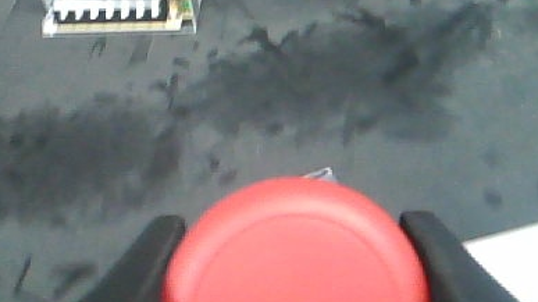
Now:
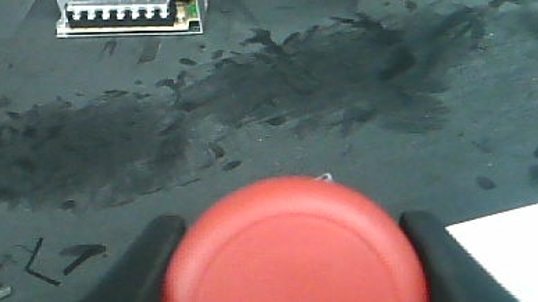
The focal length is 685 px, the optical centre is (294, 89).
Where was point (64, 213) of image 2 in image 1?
[53, 230]
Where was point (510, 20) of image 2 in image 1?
[519, 16]
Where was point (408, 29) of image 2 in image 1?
[411, 27]
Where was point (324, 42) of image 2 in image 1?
[324, 41]
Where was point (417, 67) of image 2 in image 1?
[421, 69]
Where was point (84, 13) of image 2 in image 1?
[71, 12]
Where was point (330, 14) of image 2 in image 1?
[330, 10]
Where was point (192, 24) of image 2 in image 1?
[185, 23]
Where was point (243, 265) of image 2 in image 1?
moved
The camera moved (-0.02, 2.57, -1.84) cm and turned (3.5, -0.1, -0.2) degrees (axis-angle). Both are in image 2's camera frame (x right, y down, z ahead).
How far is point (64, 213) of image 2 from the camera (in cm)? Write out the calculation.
Same point in image 1: (53, 230)
Lens distortion: small
With the camera's turn undone = (53, 230) rotated by (-3.5, 0.1, 0.2) degrees = (50, 273)
Disparity in y = 273 - 213 = 60 px
Pixels from centre = 273 - 89 = 184 px
Depth = (focal length * move down - pixels from centre * move ahead) / disparity = (685 * 2.57 - 184 * (-1.84)) / 60 = (1760.45 - (-338.56)) / 60 = 2099.01 / 60 = 35.0 cm
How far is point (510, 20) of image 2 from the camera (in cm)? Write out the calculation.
Same point in image 1: (519, 16)
Lens distortion: small
With the camera's turn undone = (519, 16) rotated by (-3.5, 0.1, 0.2) degrees = (519, 59)
Disparity in y = 59 - 20 = 39 px
Pixels from centre = 59 - 89 = -30 px
Depth = (focal length * move down - pixels from centre * move ahead) / disparity = (685 * 2.57 - (-30) * (-1.84)) / 39 = (1760.45 - 55.2) / 39 = 1705.25 / 39 = 43.7 cm
